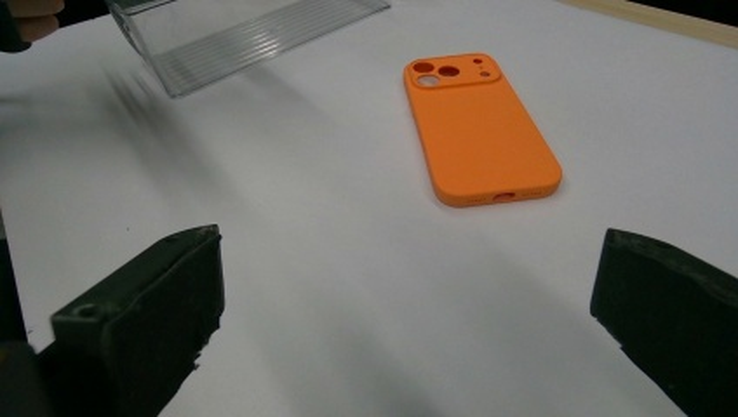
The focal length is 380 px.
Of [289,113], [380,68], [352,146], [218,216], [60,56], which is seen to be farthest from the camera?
[60,56]

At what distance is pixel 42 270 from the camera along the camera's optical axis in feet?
0.722

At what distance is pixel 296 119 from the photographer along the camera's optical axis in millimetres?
294

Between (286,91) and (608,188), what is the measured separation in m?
0.250

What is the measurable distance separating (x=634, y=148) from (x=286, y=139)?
0.232 metres

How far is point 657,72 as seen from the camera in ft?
0.951

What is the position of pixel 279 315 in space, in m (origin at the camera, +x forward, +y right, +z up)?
(0.186, -0.044, -0.053)

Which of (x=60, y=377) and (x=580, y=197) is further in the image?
(x=580, y=197)

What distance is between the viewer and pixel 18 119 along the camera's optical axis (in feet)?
1.114

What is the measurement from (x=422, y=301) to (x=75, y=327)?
0.153 m

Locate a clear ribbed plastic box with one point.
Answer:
(235,33)

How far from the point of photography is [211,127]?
299 millimetres

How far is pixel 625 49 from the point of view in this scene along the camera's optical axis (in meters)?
0.315

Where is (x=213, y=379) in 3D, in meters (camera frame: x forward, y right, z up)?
(0.168, -0.070, -0.077)

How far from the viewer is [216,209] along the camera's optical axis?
0.783 feet

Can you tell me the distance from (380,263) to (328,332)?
0.147ft

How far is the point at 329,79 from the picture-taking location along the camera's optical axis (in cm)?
32.8

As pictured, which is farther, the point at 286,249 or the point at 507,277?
the point at 286,249
